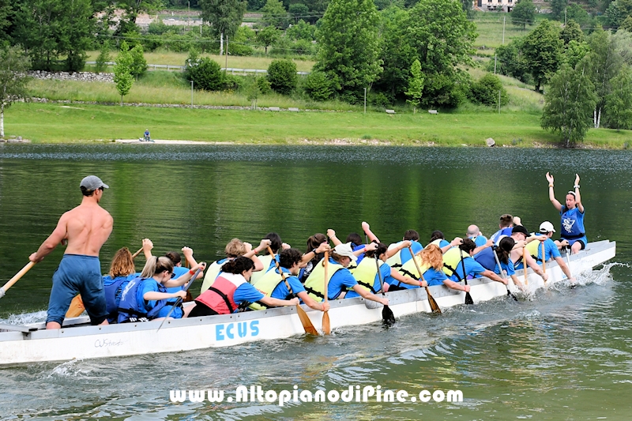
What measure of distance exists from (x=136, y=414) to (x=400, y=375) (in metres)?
4.35

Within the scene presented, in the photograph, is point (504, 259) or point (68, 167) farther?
point (68, 167)

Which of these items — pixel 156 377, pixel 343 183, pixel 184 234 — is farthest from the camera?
pixel 343 183

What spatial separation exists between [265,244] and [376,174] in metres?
35.5

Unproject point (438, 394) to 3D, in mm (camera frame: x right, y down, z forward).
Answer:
(1880, 2817, 11969)

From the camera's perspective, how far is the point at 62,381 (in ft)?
38.3

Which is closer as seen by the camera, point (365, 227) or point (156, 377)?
point (156, 377)

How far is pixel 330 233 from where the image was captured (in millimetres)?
16969

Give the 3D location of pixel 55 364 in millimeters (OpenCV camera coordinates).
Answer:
(-4008, 2372, 12039)

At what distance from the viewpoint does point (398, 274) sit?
53.7 feet

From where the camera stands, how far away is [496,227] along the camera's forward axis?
1113 inches

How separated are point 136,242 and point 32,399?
39.6 ft

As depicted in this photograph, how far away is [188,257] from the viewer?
14.8 m

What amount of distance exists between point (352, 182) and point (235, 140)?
107ft

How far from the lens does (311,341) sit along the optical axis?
563 inches

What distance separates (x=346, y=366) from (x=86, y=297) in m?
4.41

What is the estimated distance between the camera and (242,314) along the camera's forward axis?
13.6 metres

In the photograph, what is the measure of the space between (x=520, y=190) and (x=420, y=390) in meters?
31.3

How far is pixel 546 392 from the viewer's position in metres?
12.1

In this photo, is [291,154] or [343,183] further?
[291,154]

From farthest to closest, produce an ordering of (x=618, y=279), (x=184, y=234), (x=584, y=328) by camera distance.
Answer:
(x=184, y=234) → (x=618, y=279) → (x=584, y=328)

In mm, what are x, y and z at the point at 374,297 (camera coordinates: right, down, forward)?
(1151, 1699, 15289)

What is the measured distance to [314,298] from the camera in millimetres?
14719
